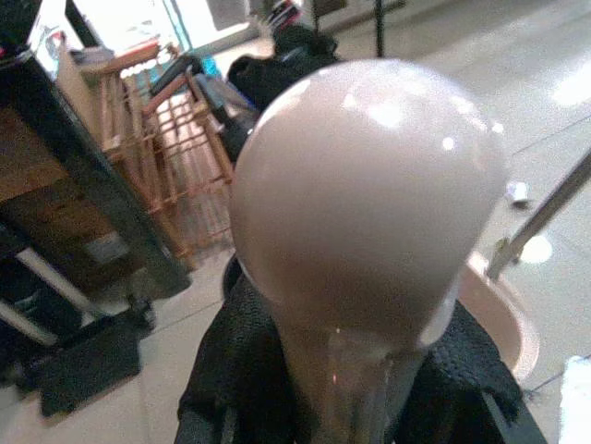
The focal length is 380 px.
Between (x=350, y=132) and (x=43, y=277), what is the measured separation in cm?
90.8

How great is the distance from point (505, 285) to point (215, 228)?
86.8 centimetres

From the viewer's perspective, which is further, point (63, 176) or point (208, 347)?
point (63, 176)

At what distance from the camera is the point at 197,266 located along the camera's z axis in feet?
3.516

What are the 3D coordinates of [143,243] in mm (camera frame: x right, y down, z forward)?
(-364, 53, 895)

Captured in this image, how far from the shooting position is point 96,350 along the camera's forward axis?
903mm

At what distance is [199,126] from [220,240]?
1.251 feet

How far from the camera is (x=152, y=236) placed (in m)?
0.894

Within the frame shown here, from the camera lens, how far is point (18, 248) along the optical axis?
731mm

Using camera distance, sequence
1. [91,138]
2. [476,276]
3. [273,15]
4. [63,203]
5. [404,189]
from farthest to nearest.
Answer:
[273,15] → [63,203] → [91,138] → [476,276] → [404,189]

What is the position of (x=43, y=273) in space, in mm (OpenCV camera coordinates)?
(-522, 107, 778)

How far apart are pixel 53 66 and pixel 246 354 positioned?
836mm

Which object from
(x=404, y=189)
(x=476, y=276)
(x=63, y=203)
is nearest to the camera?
(x=404, y=189)

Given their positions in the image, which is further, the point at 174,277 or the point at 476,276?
the point at 174,277

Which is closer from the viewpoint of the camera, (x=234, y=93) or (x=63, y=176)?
(x=63, y=176)

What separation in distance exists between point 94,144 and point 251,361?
0.803 meters

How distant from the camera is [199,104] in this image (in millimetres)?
830

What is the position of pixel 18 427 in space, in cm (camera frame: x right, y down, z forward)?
(-64.1, 47.4, 87.7)

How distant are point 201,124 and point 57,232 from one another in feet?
1.548

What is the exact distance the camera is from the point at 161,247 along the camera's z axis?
3.020 ft

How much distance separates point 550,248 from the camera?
0.888m

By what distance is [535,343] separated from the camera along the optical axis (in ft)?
1.390

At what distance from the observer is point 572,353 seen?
727 millimetres
